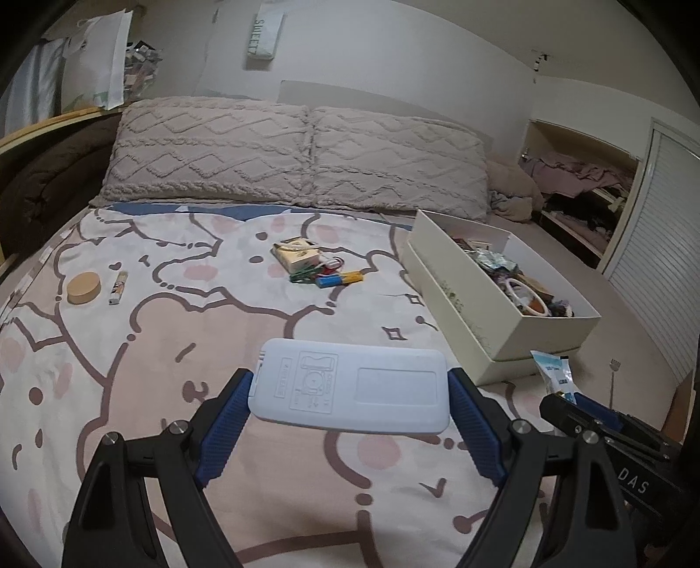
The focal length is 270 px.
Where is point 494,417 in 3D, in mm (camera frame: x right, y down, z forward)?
(49, 39, 74)

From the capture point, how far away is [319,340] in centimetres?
31.6

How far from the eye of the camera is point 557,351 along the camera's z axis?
0.317 m

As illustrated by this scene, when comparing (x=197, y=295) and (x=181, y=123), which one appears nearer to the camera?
(x=197, y=295)

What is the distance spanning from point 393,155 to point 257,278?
2.116ft

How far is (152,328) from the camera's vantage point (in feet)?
0.890

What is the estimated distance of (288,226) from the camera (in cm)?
51.5

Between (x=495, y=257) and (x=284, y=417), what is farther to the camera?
(x=495, y=257)

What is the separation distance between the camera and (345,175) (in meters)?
0.751

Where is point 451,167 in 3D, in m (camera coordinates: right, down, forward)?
(0.370, -0.472, 0.819)

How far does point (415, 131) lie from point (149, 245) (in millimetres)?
870

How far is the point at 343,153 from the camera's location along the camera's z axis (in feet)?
2.453

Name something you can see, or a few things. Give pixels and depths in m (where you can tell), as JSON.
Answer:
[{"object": "small lighter", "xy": [118, 287], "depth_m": 0.303}, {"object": "flat white remote-like case", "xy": [350, 389], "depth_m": 0.099}, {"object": "round wooden lid", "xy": [83, 287]}, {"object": "blue-yellow tube", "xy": [340, 279], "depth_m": 0.419}, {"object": "box", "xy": [464, 306], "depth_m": 0.340}]

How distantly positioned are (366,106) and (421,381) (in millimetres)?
1316

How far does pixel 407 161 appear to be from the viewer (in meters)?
0.782

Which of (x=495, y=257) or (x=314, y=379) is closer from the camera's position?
(x=314, y=379)

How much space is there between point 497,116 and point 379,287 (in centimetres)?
145.3

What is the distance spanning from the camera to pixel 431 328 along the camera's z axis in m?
0.375
